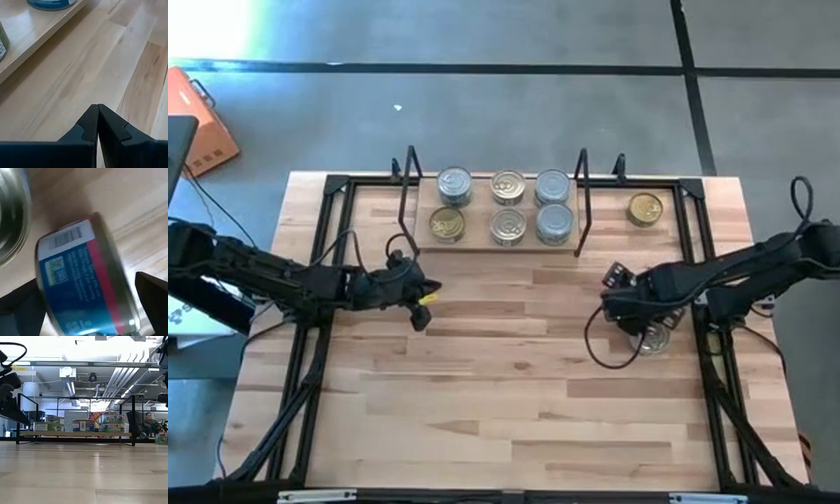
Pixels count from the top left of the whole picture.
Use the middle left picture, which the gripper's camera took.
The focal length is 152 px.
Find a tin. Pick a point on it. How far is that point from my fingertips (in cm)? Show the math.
Where the fingertips would meet: pixel (95, 277), depth ~ 10.9 cm
Tin: pixel (83, 280), depth ~ 7.4 cm
Ahead = object depth - fingertip depth = 7.4 - 10.9 = -3.5 cm
Right of the fingertips ~ -0.9 cm
Down from the fingertips ~ -0.5 cm
Total distance = sqrt(ahead**2 + right**2 + down**2) = sqrt((-3.5)**2 + (-0.9)**2 + (-0.5)**2) = 3.6 cm
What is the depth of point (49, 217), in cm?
13.4
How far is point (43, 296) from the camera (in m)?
0.078
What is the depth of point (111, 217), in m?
0.147
